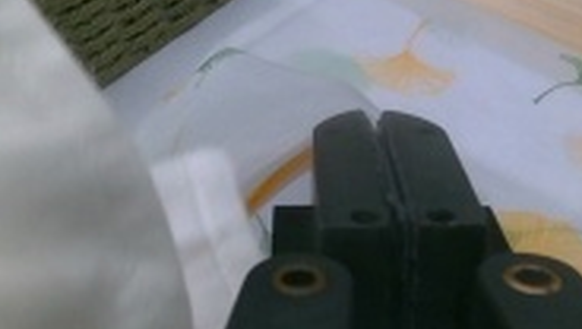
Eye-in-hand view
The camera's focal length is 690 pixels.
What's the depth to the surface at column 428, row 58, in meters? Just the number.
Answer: 0.373
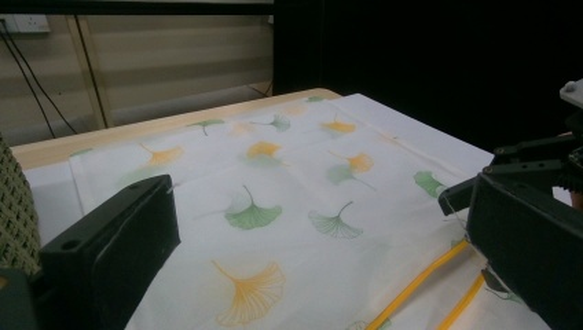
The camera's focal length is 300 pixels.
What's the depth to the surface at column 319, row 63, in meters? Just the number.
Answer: 1.447
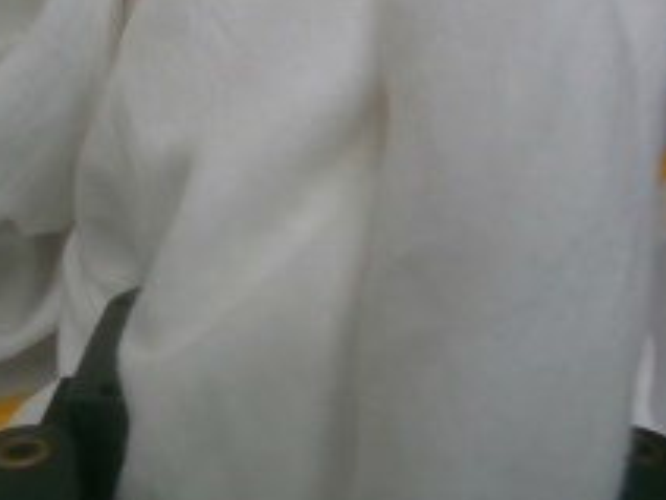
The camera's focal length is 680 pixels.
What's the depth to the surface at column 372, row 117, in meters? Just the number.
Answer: 0.076
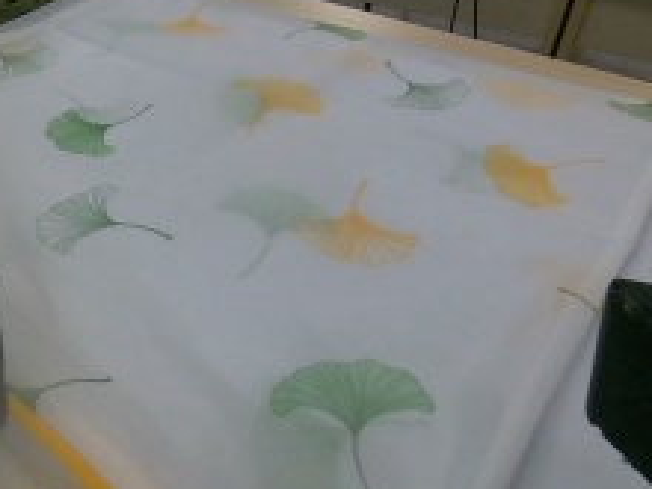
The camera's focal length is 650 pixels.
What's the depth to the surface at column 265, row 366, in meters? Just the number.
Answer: 0.234
